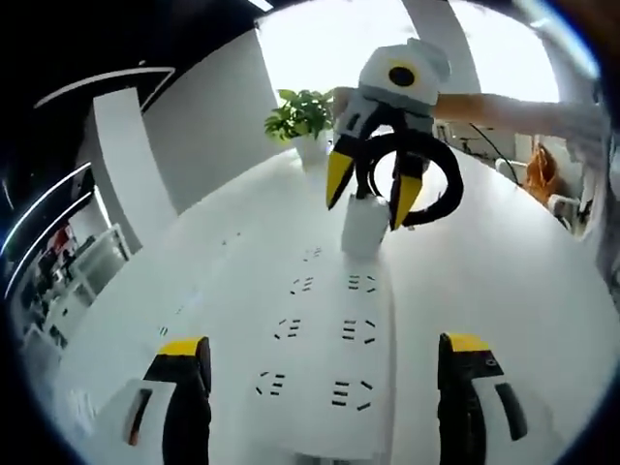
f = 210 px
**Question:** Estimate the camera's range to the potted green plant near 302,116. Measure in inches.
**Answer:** The depth is 28.2 in.

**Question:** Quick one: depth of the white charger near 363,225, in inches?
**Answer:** Estimated at 6.7 in.

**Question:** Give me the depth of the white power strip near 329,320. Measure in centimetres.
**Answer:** 13.6 cm or so.

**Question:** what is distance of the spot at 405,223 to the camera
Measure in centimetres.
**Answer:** Depth: 18.2 cm.

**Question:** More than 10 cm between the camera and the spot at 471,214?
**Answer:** Yes

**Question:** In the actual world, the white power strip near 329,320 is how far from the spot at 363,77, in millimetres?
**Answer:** Roughly 218 mm in a straight line.

